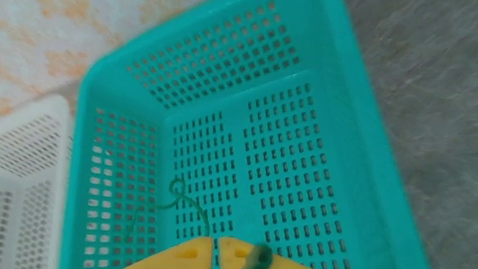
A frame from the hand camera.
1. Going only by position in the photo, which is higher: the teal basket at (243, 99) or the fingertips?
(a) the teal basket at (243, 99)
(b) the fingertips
(a) the teal basket at (243, 99)
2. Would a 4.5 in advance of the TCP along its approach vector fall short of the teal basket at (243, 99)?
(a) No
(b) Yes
(b) Yes
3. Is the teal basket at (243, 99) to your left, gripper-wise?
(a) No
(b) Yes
(a) No
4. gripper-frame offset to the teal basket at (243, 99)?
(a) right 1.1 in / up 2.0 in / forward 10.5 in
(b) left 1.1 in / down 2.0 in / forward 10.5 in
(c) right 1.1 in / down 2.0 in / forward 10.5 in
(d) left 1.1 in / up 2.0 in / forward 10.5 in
(c) right 1.1 in / down 2.0 in / forward 10.5 in
